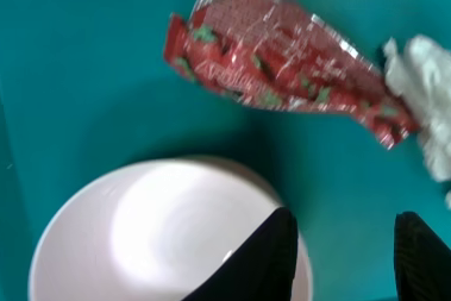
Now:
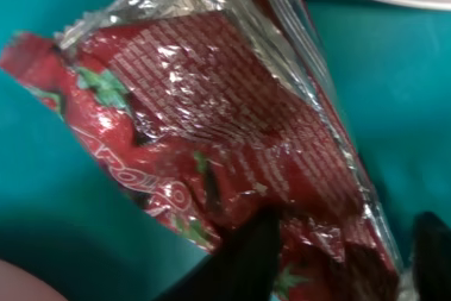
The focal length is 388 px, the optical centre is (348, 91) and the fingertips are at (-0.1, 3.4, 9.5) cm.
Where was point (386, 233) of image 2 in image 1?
[358, 54]
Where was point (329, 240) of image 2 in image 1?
[332, 68]
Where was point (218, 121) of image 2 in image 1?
[255, 30]
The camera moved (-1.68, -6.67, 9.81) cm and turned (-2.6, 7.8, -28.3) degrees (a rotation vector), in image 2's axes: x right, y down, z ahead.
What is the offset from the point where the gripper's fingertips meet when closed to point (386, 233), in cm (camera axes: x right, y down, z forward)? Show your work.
Same point in image 1: (358, 54)
Lens distortion: small
Corrected for the turn = (358, 54) rotated by (2.6, -7.8, 28.3) degrees = (328, 33)
Shift in y = 33 - 233 = -200 px
Pixels from centre = 33 - 91 = -58 px
Depth = (focal length × move down - pixels from centre × move ahead) / shift = (388 × (-6.67) - (-58) × 9.81) / (-200) = (-2587.96 - (-568.98)) / (-200) = -2018.98 / (-200) = 10.1 cm
Right of the camera = (x - centre x) × depth / focal length = (386 - 348) × 10.1 / 388 = 1.0 cm
Down from the camera = (y - centre y) × depth / focal length = (233 - 91) × 10.1 / 388 = 3.7 cm
Offset = (right, down, depth) - fingertips = (1.0, 3.7, 10.1) - (-0.1, 3.4, 9.5) = (1.1, 0.3, 0.6) cm
Would closing now pinch that exact spot? yes
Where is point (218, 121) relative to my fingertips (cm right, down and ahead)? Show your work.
Same point in image 1: (255, 30)
Lens distortion: small
Corrected for the turn = (255, 30) rotated by (2.6, -7.8, 28.3) degrees = (245, -42)
Shift in y = -42 - 121 = -163 px
Pixels from centre = -42 - 91 = -133 px
Depth = (focal length × move down - pixels from centre × move ahead) / shift = (388 × (-6.67) - (-133) × 9.81) / (-163) = (-2587.96 - (-1304.73)) / (-163) = -1283.23 / (-163) = 7.9 cm
Right of the camera = (x - centre x) × depth / focal length = (218 - 348) × 7.9 / 388 = -2.6 cm
Down from the camera = (y - centre y) × depth / focal length = (121 - 91) × 7.9 / 388 = 0.6 cm
Offset = (right, down, depth) - fingertips = (-2.6, 0.6, 7.9) - (-0.1, 3.4, 9.5) = (-2.5, -2.8, -1.6) cm
Would closing now pinch that exact spot? no
